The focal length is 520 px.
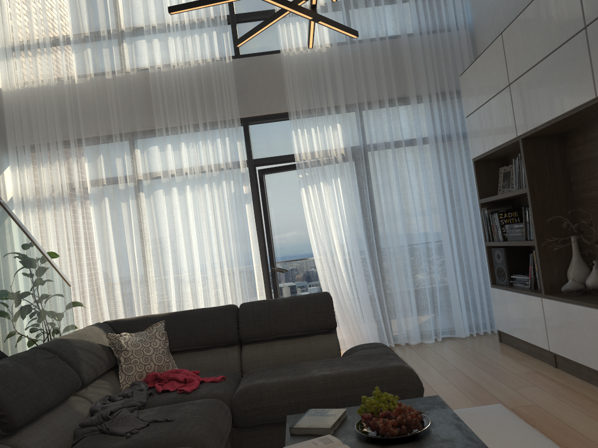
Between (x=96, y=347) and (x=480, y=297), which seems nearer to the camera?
(x=96, y=347)

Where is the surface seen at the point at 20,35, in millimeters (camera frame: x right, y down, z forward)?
(-2788, -1889, 5177)

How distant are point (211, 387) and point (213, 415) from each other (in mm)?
441

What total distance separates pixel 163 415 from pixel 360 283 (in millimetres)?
2932

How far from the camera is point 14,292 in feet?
9.51

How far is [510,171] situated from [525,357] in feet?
5.29

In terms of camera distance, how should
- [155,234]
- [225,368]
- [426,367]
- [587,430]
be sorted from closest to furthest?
[587,430], [225,368], [426,367], [155,234]

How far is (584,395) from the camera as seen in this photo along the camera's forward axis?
3085 millimetres

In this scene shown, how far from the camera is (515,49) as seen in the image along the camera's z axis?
3640 millimetres

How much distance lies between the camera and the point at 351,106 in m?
5.09

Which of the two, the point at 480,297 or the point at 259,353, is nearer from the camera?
the point at 259,353

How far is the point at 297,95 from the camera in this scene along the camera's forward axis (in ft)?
16.7

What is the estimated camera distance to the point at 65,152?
5168 mm

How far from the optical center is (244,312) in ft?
11.4

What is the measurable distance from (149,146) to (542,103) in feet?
11.8

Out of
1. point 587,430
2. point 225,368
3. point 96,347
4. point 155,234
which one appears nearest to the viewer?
point 587,430

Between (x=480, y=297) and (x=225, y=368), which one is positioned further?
(x=480, y=297)

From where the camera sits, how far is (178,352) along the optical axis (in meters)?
3.42

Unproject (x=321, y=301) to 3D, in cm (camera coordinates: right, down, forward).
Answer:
(15, 52, 350)

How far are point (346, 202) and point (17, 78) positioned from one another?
3.52 meters

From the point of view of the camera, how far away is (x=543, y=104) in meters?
3.36

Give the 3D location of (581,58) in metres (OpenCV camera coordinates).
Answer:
(1.57, -0.93, 2.89)

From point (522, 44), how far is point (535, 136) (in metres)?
0.67
